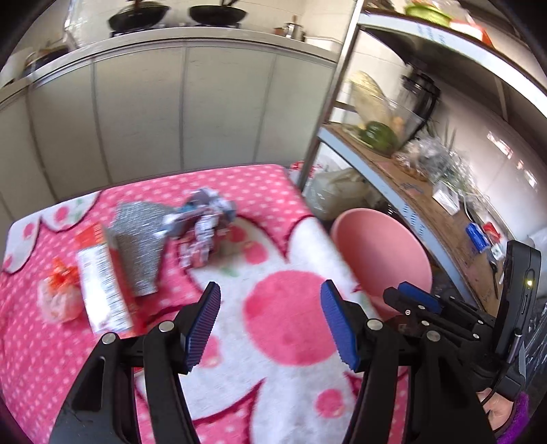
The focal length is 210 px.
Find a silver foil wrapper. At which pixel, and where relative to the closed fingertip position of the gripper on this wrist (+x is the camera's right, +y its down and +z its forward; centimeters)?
[137,239], offset (-15.5, -2.6, 7.8)

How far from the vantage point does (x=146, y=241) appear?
210mm

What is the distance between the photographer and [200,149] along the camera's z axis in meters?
0.947

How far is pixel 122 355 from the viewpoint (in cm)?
5.8

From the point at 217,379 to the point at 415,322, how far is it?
17.4 cm

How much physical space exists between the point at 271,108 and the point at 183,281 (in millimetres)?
993

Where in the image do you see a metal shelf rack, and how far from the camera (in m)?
(410, 191), 0.378 m

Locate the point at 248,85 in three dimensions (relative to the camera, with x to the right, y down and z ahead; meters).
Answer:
(-0.105, -0.666, 0.782)

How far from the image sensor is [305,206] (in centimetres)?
30.2

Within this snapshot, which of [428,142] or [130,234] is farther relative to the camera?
[428,142]

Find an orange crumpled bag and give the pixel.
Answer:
[60, 294]

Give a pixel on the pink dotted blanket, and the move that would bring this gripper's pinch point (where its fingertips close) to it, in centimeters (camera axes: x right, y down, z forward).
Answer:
[280, 212], offset (1.3, -6.2, 16.1)

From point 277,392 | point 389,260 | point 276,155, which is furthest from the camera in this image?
point 276,155

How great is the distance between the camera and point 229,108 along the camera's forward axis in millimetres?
841

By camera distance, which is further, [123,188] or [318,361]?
[123,188]

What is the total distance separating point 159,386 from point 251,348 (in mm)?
143

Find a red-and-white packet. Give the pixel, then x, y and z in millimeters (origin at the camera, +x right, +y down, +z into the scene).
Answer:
[99,283], at (-160, 48, 143)

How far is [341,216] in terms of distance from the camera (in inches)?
14.49

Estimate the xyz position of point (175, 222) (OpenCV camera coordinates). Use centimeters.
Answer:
(-9.5, -1.0, 19.3)

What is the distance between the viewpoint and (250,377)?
15.3cm

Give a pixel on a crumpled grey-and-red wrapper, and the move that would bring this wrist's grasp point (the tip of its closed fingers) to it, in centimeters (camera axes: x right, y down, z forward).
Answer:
(205,219), offset (-6.2, -4.7, 6.0)

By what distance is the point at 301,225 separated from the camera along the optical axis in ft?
0.903

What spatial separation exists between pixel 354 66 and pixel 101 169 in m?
1.353
